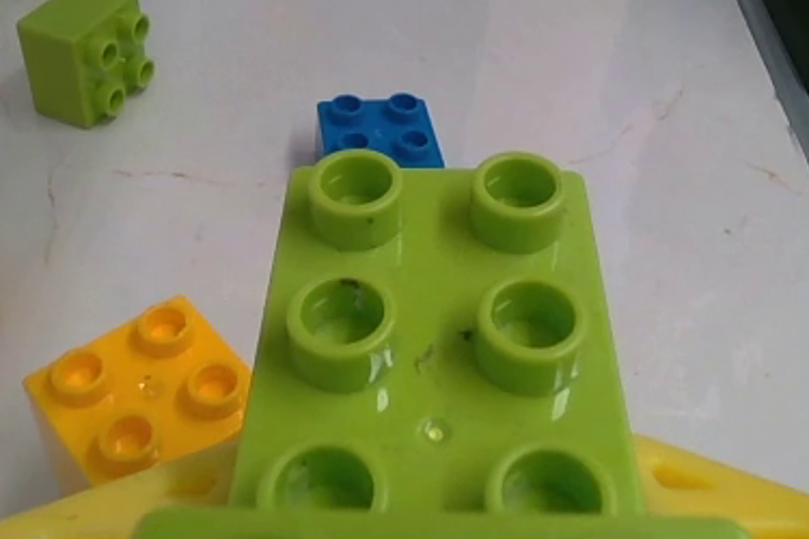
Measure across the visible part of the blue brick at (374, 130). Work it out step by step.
Physical size ≈ 3.1 cm
Edges: (320, 130), (432, 130)
Size in pixels = 432 − 320 = 112 px
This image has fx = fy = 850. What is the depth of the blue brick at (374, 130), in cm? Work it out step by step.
Depth = focal length × physical size / size in pixels = 850 × 3.1 / 112 = 23.5 cm
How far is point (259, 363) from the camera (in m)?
0.075
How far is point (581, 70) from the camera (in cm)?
30.6
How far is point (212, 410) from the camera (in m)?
0.141
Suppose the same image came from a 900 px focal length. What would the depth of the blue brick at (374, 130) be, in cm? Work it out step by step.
Depth = focal length × physical size / size in pixels = 900 × 3.1 / 112 = 24.9 cm
